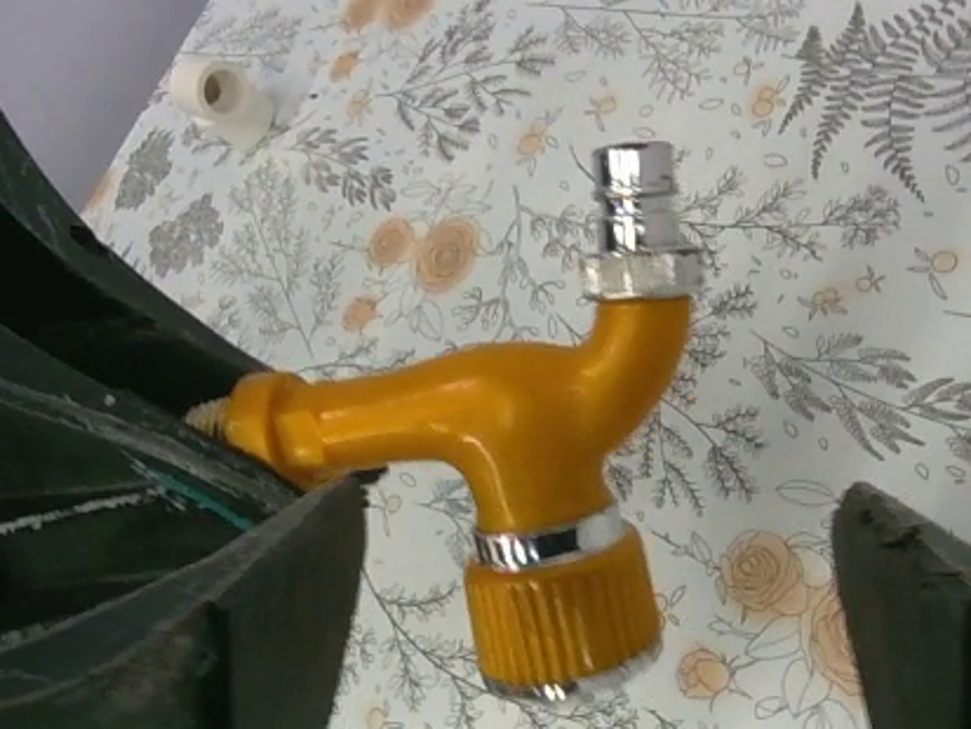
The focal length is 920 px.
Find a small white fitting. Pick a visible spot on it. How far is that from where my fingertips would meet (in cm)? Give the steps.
Where the fingertips would meet: at (596, 507), depth ≈ 14.9 cm
Small white fitting: at (215, 90), depth ≈ 51.5 cm
Forward = object depth - fingertip depth = 51.5 - 14.9 = 36.6 cm
Right of the fingertips ≈ -22.0 cm
Down from the fingertips ≈ -19.1 cm
Total distance = √(forward² + right² + down²) = √(36.6² + (-22.0)² + (-19.1)²) = 46.8 cm
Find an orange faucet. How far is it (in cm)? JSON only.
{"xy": [527, 419], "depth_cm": 17.2}
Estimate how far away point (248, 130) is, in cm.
54.1
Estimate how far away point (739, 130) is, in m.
0.374
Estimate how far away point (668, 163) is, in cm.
16.7
